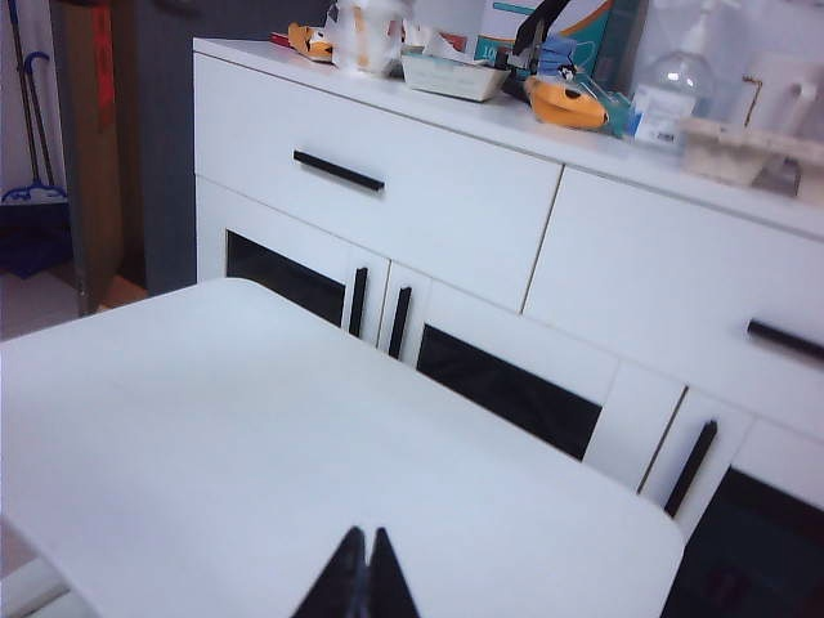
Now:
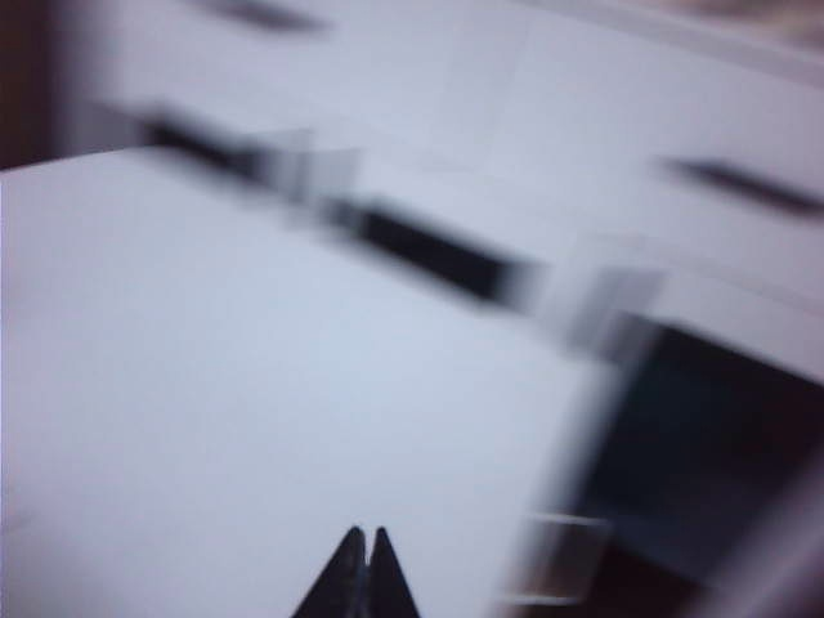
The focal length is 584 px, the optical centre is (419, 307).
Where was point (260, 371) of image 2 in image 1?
[352, 517]
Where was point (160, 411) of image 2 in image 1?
[263, 557]
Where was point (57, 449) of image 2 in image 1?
[176, 593]
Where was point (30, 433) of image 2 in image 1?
[155, 574]
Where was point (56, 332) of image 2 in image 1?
[181, 469]
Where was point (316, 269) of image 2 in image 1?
[407, 403]
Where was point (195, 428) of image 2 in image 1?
[291, 577]
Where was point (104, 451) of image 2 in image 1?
[215, 597]
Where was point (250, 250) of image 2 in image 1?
[348, 382]
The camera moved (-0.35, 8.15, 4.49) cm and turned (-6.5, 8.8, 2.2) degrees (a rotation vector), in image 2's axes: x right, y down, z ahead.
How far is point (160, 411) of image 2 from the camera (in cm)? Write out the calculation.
Same point in image 1: (263, 557)
Lens distortion: small
With the camera's turn undone = (263, 557) rotated by (6.5, -8.8, -2.2) degrees = (180, 500)
Disparity in y = 500 - 411 = 89 px
Pixels from centre = 500 - 307 = 193 px
Depth = (focal length * move down - pixels from centre * move ahead) / disparity = (584 * 8.15 - 193 * 4.49) / 89 = (4759.6 - 866.57) / 89 = 3893.03 / 89 = 43.7 cm
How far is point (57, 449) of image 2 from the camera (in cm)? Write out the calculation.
Same point in image 1: (176, 593)
Lens distortion: small
With the camera's turn undone = (176, 593) rotated by (6.5, -8.8, -2.2) degrees = (89, 544)
Disparity in y = 544 - 449 = 95 px
Pixels from centre = 544 - 307 = 237 px
Depth = (focal length * move down - pixels from centre * move ahead) / disparity = (584 * 8.15 - 237 * 4.49) / 95 = (4759.6 - 1064.13) / 95 = 3695.47 / 95 = 38.9 cm
